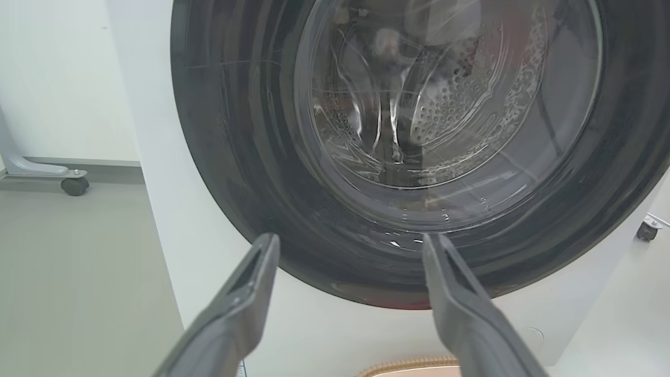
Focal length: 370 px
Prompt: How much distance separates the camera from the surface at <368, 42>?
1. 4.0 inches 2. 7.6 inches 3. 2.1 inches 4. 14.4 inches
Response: 4

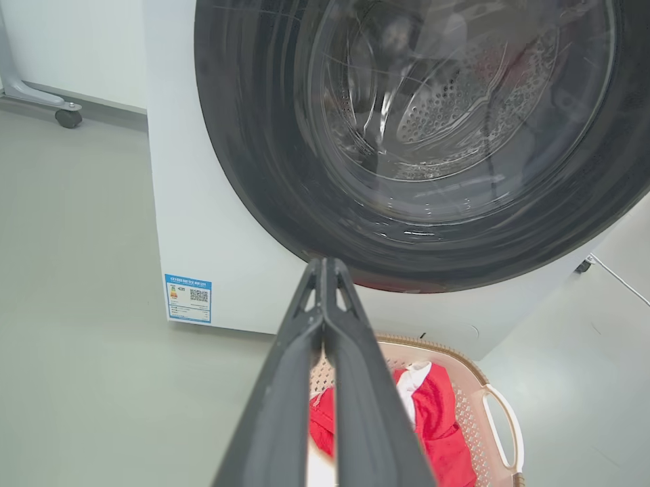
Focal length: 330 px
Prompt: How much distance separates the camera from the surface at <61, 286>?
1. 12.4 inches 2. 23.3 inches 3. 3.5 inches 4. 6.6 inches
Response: 2

